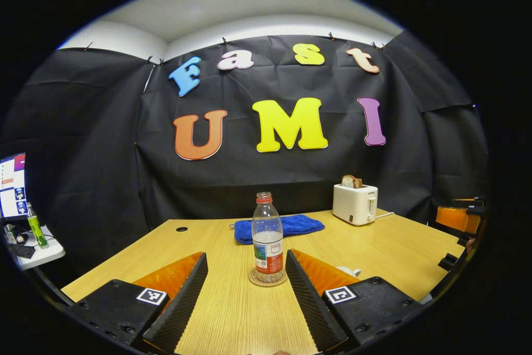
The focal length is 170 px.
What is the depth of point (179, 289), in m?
0.08
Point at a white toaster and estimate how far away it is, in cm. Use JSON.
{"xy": [353, 206], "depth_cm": 54.1}
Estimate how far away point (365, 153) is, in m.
0.67
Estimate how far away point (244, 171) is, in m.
0.76
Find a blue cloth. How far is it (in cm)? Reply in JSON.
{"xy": [300, 224], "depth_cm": 57.6}
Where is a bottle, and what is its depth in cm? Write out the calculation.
Position in the image: (267, 227)
Edges: (253, 238), (283, 235)
Size in pixels = sqrt((283 - 253)**2 + (238 - 235)**2) = 30 px
Real size ~ 5.5 cm
Depth = focal length * real size / size in pixels = 170 * 5.5 / 30 = 31.2 cm
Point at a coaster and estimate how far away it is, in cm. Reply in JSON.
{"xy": [256, 282], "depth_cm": 29.8}
